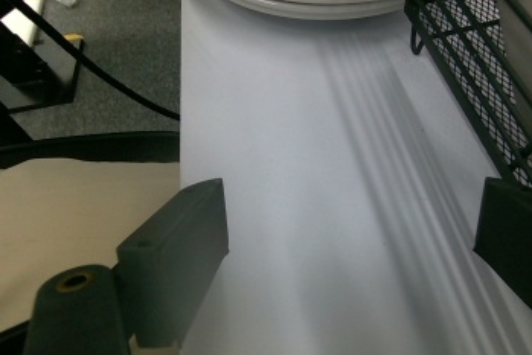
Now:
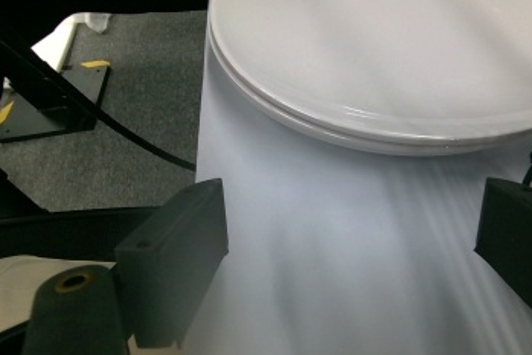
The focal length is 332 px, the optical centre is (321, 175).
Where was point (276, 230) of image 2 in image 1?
[240, 77]
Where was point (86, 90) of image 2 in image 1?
[60, 65]
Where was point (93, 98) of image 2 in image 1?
[69, 71]
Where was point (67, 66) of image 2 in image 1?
[38, 40]
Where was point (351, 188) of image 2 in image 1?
[293, 51]
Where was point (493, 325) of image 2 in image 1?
[382, 118]
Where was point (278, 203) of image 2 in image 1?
[241, 62]
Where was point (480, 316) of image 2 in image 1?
[375, 114]
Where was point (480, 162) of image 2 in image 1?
[385, 32]
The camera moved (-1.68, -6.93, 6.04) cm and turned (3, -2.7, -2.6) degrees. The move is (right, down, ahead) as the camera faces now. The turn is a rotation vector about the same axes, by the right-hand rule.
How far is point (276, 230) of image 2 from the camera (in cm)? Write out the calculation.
Same point in image 1: (240, 77)
Lens distortion: small
Without the rotation = (240, 77) rotated by (-3, 2.7, 2.6) degrees = (261, 93)
Shift in y = 93 − 230 = -137 px
Pixels from centre = 93 − 175 = -82 px
Depth = (focal length × move down − pixels from centre × move ahead) ÷ shift = (332 × (-6.93) − (-82) × 6.04) ÷ (-137) = (-2300.76 − (-495.28)) ÷ (-137) = -1805.48 ÷ (-137) = 13.2 cm
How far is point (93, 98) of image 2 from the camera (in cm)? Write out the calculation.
Same point in image 1: (69, 71)
Lens distortion: small
Without the rotation = (69, 71) rotated by (-3, 2.7, 2.6) degrees = (101, 82)
Shift in y = 82 − 98 = -16 px
Pixels from centre = 82 − 175 = -93 px
Depth = (focal length × move down − pixels from centre × move ahead) ÷ shift = (332 × (-6.93) − (-93) × 6.04) ÷ (-16) = (-2300.76 − (-561.72)) ÷ (-16) = -1739.04 ÷ (-16) = 108.7 cm
